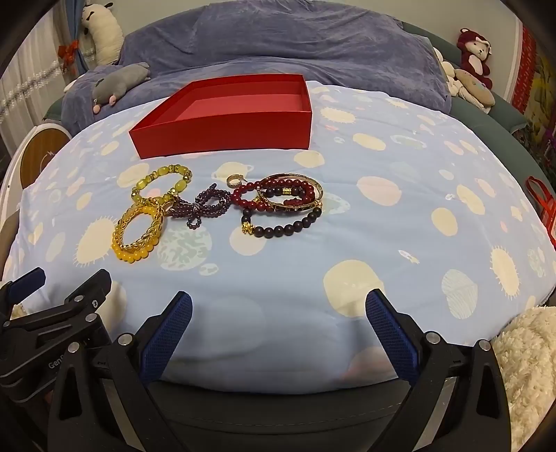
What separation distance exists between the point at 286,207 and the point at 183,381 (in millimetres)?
152

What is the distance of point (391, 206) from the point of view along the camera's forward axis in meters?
0.188

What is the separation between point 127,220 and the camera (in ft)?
0.595

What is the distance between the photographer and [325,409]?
0.322 feet

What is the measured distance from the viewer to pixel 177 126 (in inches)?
8.47

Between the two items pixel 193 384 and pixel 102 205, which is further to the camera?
pixel 102 205

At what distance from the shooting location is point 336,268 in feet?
0.497

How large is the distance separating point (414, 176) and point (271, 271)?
206 mm

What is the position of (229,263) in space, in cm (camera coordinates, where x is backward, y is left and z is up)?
(-15.6, 3.7, -2.2)

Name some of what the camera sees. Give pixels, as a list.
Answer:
- rumpled purple blanket (295, 42)

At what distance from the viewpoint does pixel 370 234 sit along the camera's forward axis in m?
0.169

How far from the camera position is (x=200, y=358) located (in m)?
0.113

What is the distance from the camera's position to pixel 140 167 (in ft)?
0.792

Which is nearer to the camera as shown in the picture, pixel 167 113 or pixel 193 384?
pixel 193 384

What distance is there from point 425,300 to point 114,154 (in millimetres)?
463

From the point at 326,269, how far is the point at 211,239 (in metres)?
0.093

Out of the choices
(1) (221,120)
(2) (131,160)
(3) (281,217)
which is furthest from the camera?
(2) (131,160)

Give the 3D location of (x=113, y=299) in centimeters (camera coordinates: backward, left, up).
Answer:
(-13.3, 13.7, -5.4)
